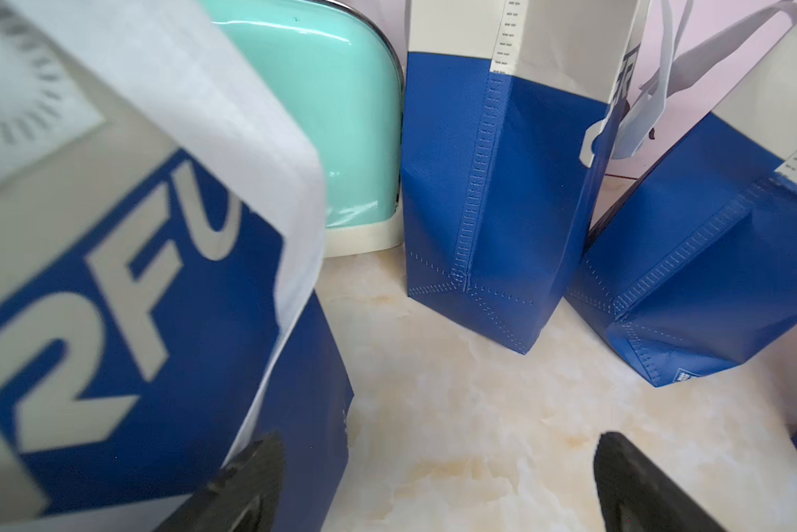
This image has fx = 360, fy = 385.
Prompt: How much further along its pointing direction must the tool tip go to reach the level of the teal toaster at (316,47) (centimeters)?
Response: The teal toaster at (316,47) is 17.4 cm ahead.

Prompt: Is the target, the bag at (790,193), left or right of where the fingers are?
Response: Should be right.

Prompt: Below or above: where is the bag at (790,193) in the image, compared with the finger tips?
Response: The bag at (790,193) appears above the finger tips in the image.

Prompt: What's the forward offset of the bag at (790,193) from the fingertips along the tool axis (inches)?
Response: Looks like 4.8 in.

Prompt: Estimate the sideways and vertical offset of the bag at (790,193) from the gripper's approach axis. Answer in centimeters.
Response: Go 19.2 cm to the right and 2.8 cm up.

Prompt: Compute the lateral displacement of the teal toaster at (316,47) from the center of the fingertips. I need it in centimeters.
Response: Estimate: 6.9 cm to the left.

